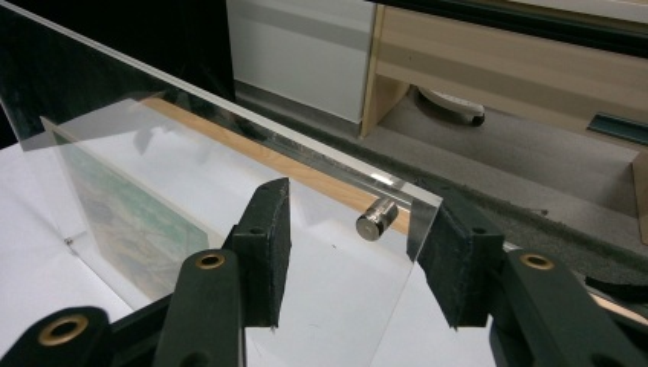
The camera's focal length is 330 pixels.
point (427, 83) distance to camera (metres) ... 1.30
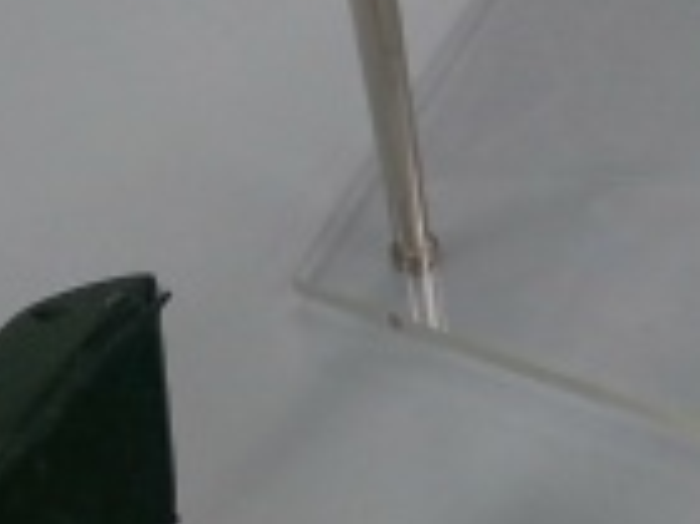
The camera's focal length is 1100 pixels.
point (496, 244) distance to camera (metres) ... 0.18
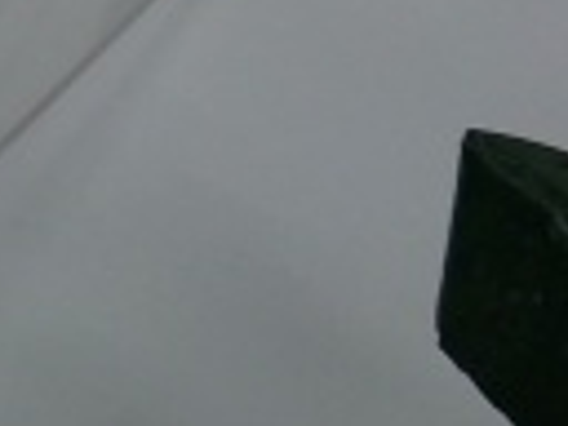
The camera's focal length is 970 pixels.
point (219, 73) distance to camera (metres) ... 0.23
